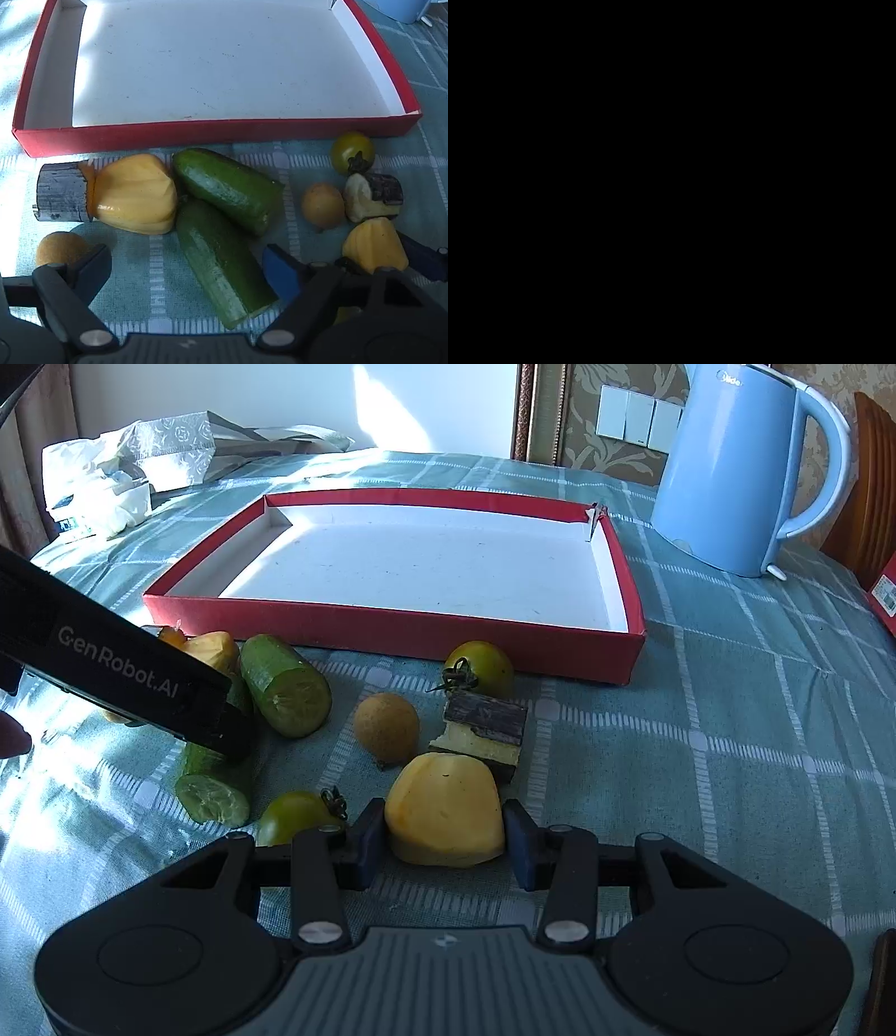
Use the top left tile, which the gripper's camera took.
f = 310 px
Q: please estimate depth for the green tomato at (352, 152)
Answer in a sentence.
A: The range from the camera to the green tomato at (352, 152) is 8.0 in.
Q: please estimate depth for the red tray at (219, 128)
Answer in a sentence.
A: The range from the camera to the red tray at (219, 128) is 7.4 in.
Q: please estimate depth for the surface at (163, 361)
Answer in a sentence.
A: The range from the camera to the surface at (163, 361) is 2.1 in.
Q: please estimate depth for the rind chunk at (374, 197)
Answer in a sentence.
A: The range from the camera to the rind chunk at (374, 197) is 7.5 in.
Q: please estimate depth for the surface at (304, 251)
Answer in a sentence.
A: The range from the camera to the surface at (304, 251) is 7.8 in.
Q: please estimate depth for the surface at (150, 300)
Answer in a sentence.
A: The range from the camera to the surface at (150, 300) is 6.5 in.
